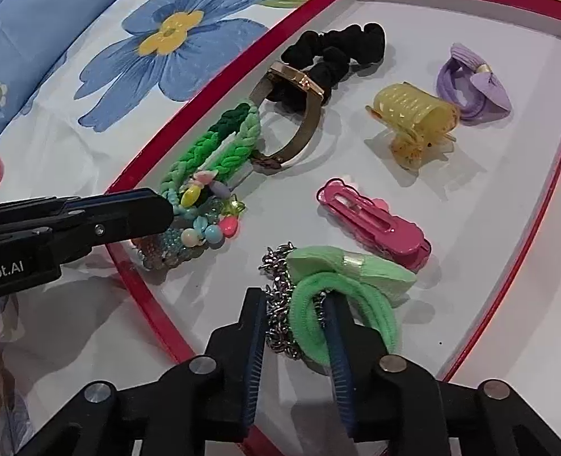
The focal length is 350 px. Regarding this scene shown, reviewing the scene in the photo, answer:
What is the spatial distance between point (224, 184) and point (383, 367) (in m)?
0.14

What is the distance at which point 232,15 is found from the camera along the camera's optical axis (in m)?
0.29

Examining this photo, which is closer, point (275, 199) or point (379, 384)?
point (379, 384)

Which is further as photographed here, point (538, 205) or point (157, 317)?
point (157, 317)

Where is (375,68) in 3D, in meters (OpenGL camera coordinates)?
(0.061, 0.102, -0.203)

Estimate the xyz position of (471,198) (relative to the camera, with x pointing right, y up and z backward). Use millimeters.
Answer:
(84, 12, -138)

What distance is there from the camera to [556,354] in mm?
95

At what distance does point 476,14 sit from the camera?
7.45 inches

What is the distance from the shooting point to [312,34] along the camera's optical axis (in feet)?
0.70

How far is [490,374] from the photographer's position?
10.3cm

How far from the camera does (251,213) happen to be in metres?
0.18

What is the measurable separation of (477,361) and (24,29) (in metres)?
0.67

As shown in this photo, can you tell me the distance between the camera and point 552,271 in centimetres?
10.9

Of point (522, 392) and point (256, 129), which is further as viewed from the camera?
point (256, 129)

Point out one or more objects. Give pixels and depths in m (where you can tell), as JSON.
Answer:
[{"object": "red-rimmed box", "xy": [509, 187], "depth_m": 0.131}, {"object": "silver chain", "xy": [279, 318]}, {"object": "colourful bead bracelet", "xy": [202, 233]}, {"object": "bow", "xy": [315, 261], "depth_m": 0.125}]

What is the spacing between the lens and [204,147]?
0.20 meters

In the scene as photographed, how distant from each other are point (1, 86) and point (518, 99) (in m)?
0.64

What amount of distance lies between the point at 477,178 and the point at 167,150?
0.19 meters
